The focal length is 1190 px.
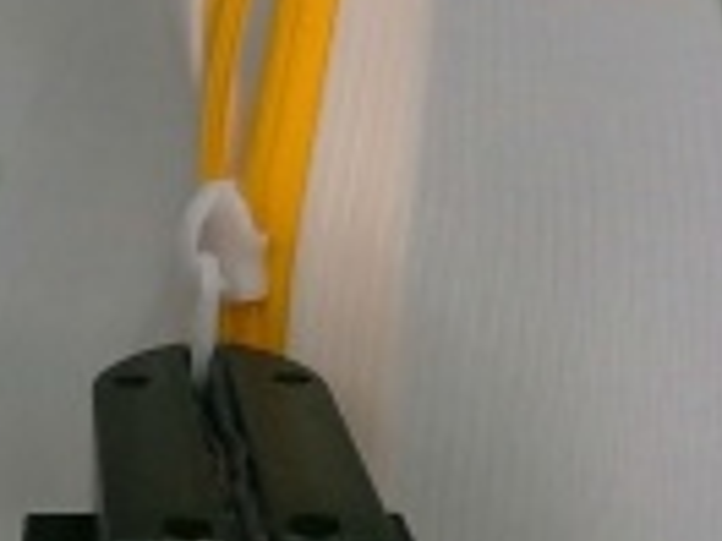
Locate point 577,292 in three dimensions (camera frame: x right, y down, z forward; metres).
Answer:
(0.039, 0.005, 0.238)

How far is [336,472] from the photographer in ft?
0.31

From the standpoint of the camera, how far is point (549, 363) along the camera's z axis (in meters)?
0.23

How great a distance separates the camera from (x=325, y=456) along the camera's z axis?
0.317 feet

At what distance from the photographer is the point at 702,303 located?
0.799 feet

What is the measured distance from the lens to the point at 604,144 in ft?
0.84

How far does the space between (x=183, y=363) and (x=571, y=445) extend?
0.11m

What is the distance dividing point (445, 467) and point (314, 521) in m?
0.13

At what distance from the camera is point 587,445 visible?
222 mm

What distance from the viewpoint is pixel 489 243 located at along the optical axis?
0.24 meters

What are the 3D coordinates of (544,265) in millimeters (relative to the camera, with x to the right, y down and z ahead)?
(33, 0, 239)

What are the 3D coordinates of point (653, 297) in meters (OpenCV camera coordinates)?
(0.053, 0.006, 0.241)

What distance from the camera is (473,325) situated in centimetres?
22.8

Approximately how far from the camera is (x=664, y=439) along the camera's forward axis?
22.6cm
